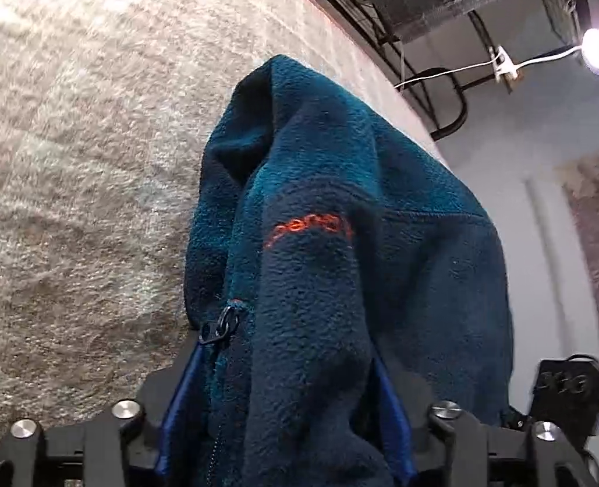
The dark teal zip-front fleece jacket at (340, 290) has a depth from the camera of 92mm.
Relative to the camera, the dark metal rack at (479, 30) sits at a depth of 850mm.
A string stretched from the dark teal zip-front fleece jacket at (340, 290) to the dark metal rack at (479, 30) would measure 1158mm.
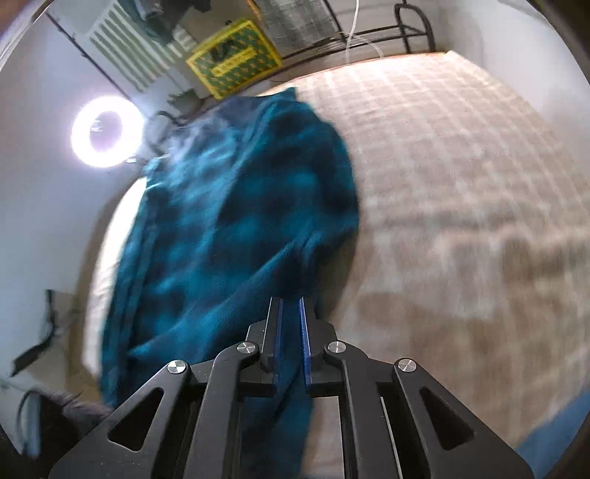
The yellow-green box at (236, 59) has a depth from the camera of 665mm.
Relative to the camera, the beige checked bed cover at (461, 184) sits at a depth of 164mm.
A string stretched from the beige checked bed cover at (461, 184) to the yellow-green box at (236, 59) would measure 949mm.
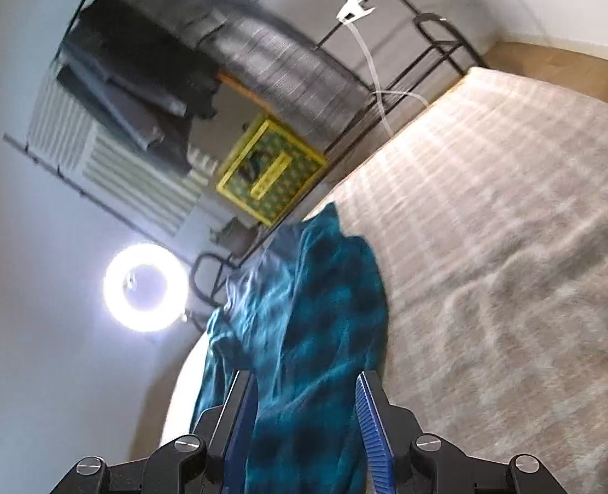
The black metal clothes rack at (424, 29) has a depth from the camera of 1077mm.
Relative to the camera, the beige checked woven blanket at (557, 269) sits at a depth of 205mm.
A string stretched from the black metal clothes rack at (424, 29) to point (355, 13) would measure 427mm.
